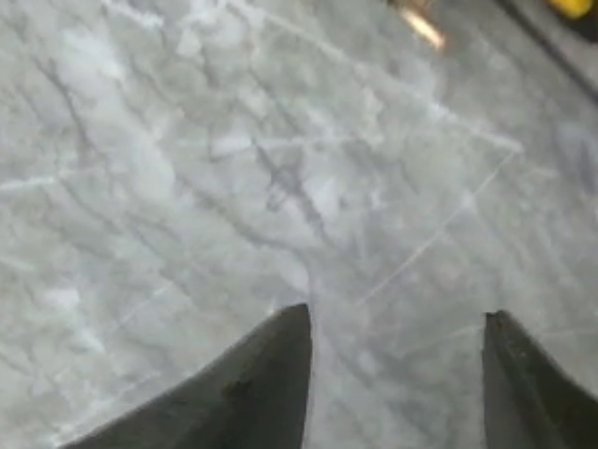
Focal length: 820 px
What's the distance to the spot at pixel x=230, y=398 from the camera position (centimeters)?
~10.1 centimetres.
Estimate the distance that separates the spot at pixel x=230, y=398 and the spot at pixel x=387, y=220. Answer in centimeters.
~14.4 centimetres.
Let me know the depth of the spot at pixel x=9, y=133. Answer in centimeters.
~22.1 centimetres.
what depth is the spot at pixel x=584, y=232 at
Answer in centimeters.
~24.7 centimetres.
